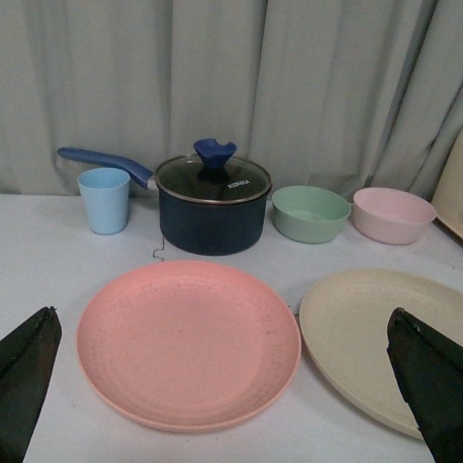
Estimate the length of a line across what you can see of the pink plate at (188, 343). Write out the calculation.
True size ~ 21.9 cm
Edge pixels: (77, 346), (300, 346)
Size in pixels = 300 - 77 = 223 px
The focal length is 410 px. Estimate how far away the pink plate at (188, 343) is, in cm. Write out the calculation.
Distance from the camera = focal length * true size / size in pixels = 410 * 21.9 / 223 = 40.3 cm
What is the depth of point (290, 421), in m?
0.357
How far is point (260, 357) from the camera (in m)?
0.415
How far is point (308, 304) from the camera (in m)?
0.455
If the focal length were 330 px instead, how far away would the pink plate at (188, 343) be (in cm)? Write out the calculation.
Distance from the camera = focal length * true size / size in pixels = 330 * 21.9 / 223 = 32.4 cm
